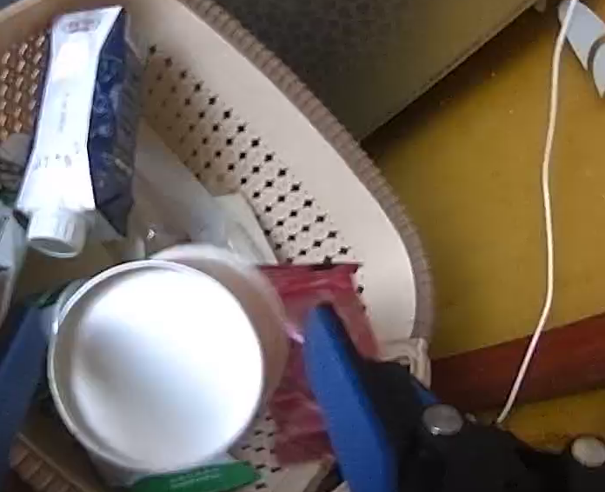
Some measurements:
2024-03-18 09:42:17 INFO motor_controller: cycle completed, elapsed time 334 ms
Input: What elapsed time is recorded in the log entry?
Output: 334 ms
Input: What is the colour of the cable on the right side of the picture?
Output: The cable is white.
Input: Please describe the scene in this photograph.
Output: A beige plastic basket with a perforated side holds a carton, a round white-topped container, a red packet and other items. Blue-tipped gripper fingers reach in from the lower part of the view. To the right, a white cable runs across a yellowish surface.
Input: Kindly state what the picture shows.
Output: The picture shows a gripper positioned around a round, white-topped container over a perforated basket of assorted packaging.
Input: At what distance from the camera does the beige plastic basket at x=233, y=126 appear? Answer in a sentence.
Output: The distance between the camera and the beige plastic basket at x=233, y=126 comes out to 31.8 cm.
